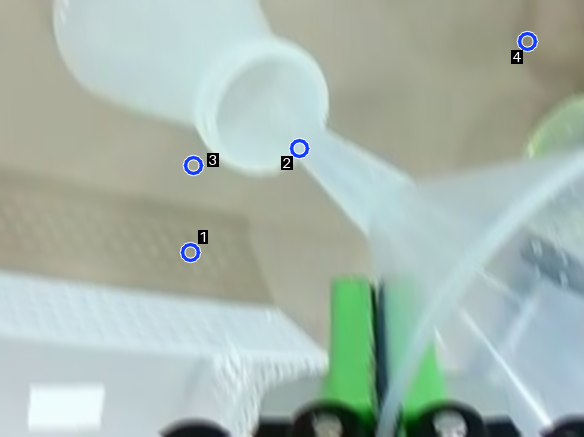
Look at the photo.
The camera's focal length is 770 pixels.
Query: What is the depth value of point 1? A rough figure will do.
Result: 48 centimeters
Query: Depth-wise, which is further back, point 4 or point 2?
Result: point 4
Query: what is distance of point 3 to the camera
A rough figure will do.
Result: 45 centimeters
